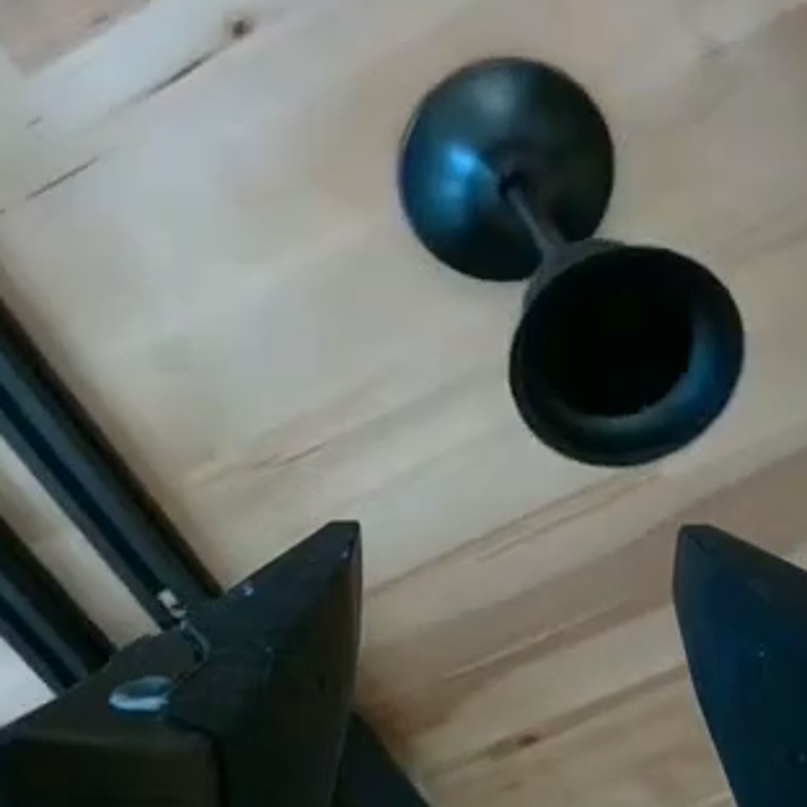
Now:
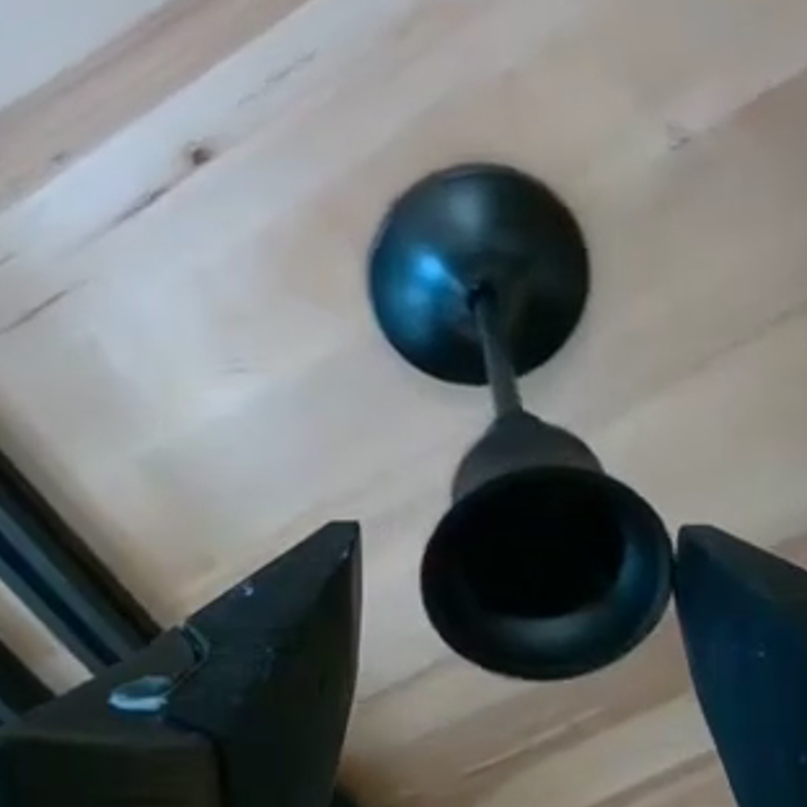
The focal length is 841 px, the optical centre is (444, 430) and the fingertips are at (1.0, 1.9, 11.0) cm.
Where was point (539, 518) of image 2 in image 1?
[613, 312]
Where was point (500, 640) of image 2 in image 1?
[577, 431]
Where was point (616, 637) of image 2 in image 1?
[675, 438]
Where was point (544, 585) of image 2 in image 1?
[618, 388]
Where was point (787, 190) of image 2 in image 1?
out of view
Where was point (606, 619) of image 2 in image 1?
[666, 422]
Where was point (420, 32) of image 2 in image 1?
out of view
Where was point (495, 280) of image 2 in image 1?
[528, 169]
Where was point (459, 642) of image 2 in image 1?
[546, 431]
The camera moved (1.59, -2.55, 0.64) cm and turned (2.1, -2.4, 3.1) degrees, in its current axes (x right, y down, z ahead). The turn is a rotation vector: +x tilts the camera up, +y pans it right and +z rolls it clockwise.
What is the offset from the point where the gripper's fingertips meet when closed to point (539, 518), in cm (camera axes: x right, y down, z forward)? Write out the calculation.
In image 1: (613, 312)
Lens distortion: small
With the camera's turn undone = (613, 312) rotated by (-2.1, 2.4, -3.1) degrees = (643, 332)
Disparity in y = 332 − 518 = -186 px
Pixels from centre = 332 − 430 = -98 px
Depth = (focal length × move down − pixels from centre × move ahead) / disparity = (841 × (-2.55) − (-98) × 0.64) / (-186) = (-2144.55 − (-62.72)) / (-186) = -2081.83 / (-186) = 11.2 cm
Right of the camera = (x − centre x) × depth / focal length = (539 − 444) × 11.2 / 841 = 1.3 cm
Down from the camera = (y − centre y) × depth / focal length = (518 − 430) × 11.2 / 841 = 1.2 cm
From the fingertips = (right, down, depth) − fingertips = (1.3, 1.2, 11.2) − (1.0, 1.9, 11.0) = (0.3, -0.7, 0.2) cm
Is that point where the fingertips would close? yes
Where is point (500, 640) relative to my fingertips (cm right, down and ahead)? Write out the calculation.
In image 1: (577, 431)
Lens distortion: small
With the camera's turn undone = (577, 431) rotated by (-2.1, 2.4, -3.1) degrees = (614, 454)
Disparity in y = 454 − 640 = -186 px
Pixels from centre = 454 − 430 = 24 px
Depth = (focal length × move down − pixels from centre × move ahead) / disparity = (841 × (-2.55) − 24 × 0.64) / (-186) = (-2144.55 − 15.36) / (-186) = -2159.91 / (-186) = 11.6 cm
Right of the camera = (x − centre x) × depth / focal length = (500 − 444) × 11.6 / 841 = 0.8 cm
Down from the camera = (y − centre y) × depth / focal length = (640 − 430) × 11.6 / 841 = 2.9 cm
From the fingertips = (right, down, depth) − fingertips = (0.8, 2.9, 11.6) − (1.0, 1.9, 11.0) = (-0.2, 1.0, 0.6) cm
Is that point where the fingertips would close? maybe
